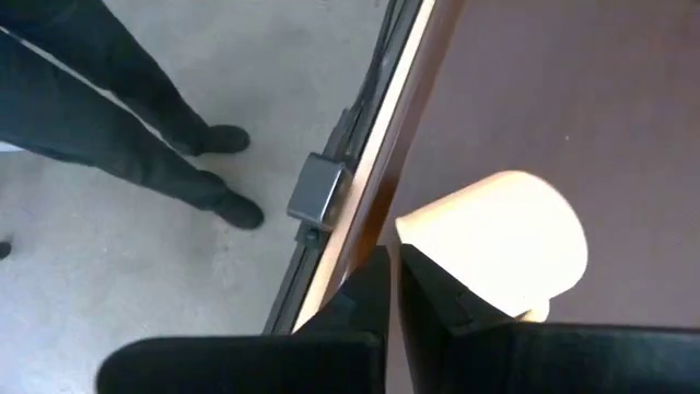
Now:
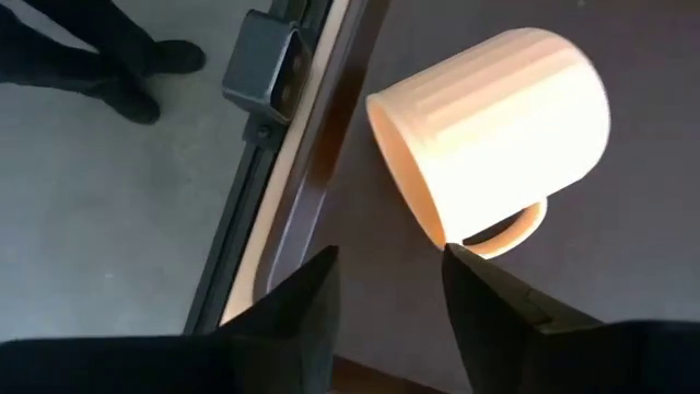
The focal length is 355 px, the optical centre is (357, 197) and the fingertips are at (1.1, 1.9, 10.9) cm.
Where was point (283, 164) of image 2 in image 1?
[329, 258]
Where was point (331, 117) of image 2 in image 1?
[368, 223]
